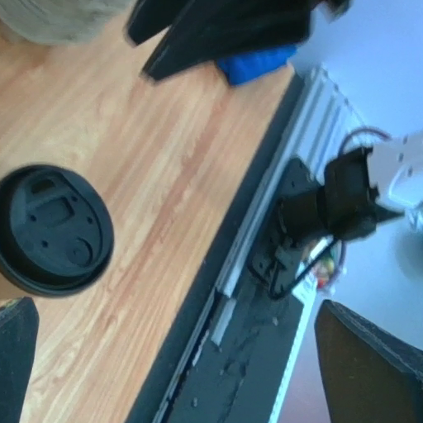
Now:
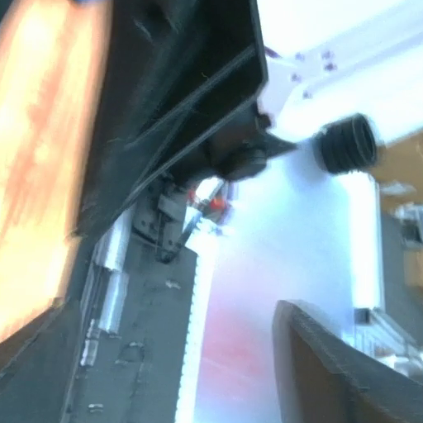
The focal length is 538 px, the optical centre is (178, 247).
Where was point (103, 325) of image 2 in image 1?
[215, 338]
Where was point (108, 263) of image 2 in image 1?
[226, 291]
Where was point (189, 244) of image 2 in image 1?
[297, 293]
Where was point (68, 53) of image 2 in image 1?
[220, 124]
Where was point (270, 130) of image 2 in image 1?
[379, 200]
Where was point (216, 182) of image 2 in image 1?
[328, 249]
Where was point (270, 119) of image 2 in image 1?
[379, 191]
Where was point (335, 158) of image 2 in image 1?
out of view
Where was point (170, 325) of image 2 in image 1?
[270, 356]
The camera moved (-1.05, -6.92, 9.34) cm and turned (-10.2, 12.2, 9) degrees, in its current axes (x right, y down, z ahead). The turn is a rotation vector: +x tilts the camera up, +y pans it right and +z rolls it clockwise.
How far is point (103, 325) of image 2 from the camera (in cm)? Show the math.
Same point in image 1: (215, 338)
Lens distortion: small
Without the rotation = (215, 338) rotated by (10.2, -12.2, -9) degrees = (107, 244)
Shift in y = 244 - 325 = -81 px
Pixels from centre = 244 - 247 = -3 px
Depth = (focal length · move down - pixels from centre · move ahead) / shift = (538 · (-6.92) - (-3) · 9.34) / (-81) = (-3722.96 - (-28.02)) / (-81) = -3694.94 / (-81) = 45.6 cm
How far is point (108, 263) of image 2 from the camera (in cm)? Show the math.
Same point in image 1: (226, 291)
Lens distortion: small
Without the rotation = (226, 291) rotated by (10.2, -12.2, -9) degrees = (110, 196)
Shift in y = 196 - 263 = -67 px
Pixels from centre = 196 - 247 = -51 px
Depth = (focal length · move down - pixels from centre · move ahead) / shift = (538 · (-6.92) - (-51) · 9.34) / (-67) = (-3722.96 - (-476.34)) / (-67) = -3246.62 / (-67) = 48.5 cm
